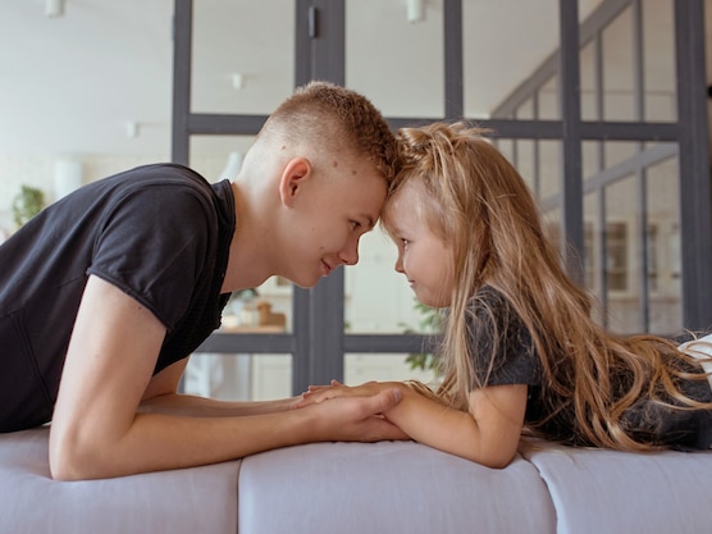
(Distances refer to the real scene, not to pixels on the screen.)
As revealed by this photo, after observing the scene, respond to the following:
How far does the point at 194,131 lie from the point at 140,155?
5618 millimetres

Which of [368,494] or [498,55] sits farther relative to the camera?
[498,55]

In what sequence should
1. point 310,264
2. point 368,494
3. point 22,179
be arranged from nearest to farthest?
point 368,494 → point 310,264 → point 22,179

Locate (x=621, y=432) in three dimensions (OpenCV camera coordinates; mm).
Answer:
(384, 239, 1085)

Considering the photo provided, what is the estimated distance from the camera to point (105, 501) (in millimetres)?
838

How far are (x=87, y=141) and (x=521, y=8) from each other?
18.0 feet

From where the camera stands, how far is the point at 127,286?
0.91 m

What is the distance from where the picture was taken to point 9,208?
7370 millimetres

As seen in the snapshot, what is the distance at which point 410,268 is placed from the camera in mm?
1348

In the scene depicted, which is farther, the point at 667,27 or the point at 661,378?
the point at 667,27

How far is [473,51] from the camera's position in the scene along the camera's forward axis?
239cm

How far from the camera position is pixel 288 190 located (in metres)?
1.23

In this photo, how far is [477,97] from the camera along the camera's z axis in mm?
2388

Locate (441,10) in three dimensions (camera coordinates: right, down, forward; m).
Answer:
(0.27, -0.82, 2.39)

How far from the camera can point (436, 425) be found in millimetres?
1064

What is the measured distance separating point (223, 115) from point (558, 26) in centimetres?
112

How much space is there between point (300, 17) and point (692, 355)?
5.32 ft

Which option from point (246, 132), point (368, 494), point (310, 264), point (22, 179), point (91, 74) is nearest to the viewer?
point (368, 494)

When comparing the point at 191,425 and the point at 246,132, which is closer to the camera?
the point at 191,425

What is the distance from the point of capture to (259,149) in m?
1.31

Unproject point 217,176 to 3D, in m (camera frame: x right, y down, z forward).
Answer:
(-0.46, -0.30, 2.47)

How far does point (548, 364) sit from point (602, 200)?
145 centimetres

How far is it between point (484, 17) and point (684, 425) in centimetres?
167
